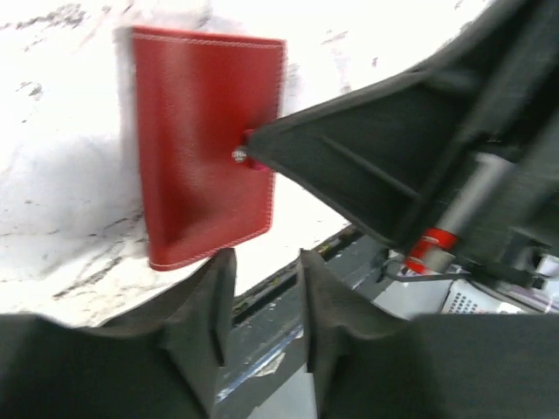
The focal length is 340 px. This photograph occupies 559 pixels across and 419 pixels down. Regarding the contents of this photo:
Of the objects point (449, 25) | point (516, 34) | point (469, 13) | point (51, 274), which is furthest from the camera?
point (469, 13)

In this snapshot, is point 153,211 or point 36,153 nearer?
point 36,153

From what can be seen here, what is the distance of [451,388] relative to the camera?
30 millimetres

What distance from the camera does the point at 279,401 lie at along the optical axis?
355 mm

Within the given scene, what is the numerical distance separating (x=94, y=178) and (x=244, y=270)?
120 millimetres

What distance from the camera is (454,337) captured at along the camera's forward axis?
0.032 meters

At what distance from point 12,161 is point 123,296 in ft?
0.268

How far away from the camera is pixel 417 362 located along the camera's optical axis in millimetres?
35

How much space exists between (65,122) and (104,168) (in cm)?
2.3

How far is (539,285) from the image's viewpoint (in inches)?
13.66

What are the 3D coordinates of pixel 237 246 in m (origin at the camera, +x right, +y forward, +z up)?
(-0.029, 0.218, -0.021)

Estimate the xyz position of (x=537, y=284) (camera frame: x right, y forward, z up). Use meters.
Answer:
(0.262, 0.347, -0.072)

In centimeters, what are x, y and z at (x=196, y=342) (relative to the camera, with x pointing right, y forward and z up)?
(-2.1, 8.4, -3.2)

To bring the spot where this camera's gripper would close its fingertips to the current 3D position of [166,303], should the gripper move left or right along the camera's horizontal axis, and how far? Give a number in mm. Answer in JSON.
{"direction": "left", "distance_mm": 22}

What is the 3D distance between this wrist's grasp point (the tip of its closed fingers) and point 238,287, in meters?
0.096

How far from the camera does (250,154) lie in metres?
0.160

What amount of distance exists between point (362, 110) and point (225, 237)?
9.8 cm

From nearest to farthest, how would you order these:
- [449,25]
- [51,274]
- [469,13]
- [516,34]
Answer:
[516,34] → [51,274] → [449,25] → [469,13]

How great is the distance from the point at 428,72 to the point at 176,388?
114mm

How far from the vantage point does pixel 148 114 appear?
0.136 meters

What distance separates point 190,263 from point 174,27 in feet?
0.359

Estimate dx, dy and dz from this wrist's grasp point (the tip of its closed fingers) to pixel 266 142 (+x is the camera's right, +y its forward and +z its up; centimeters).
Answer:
(0.0, 0.5, 5.1)

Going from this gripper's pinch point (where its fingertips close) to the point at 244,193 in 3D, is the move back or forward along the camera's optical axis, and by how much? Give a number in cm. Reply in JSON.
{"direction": "forward", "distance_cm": 3.2}

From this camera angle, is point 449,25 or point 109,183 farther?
point 449,25

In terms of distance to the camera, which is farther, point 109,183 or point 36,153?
point 109,183

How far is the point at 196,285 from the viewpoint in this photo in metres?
0.098

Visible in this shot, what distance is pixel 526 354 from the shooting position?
3.1 centimetres
